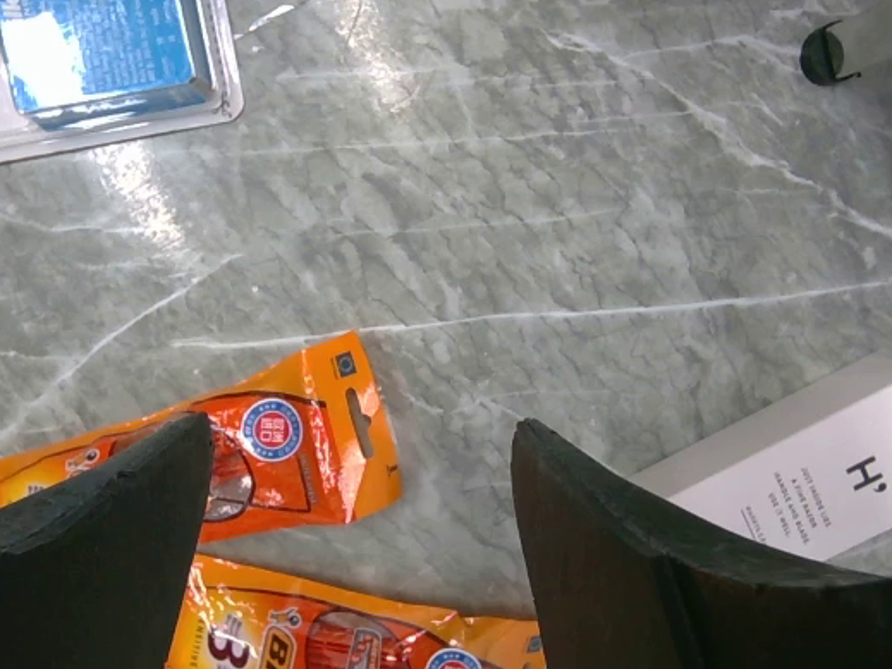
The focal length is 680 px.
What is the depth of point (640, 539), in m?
0.080
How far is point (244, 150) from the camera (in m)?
0.277
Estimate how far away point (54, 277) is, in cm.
28.5
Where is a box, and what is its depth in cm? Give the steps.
Pixel: (812, 473)
Edge pixels: (769, 408), (842, 552)
Span in the image = sqrt((842 - 769)^2 + (552 - 408)^2) = 161 px
Actual span ≈ 6.3 cm
Distance = focal length * actual span / span in the image = 680 * 6.3 / 161 = 26.6 cm
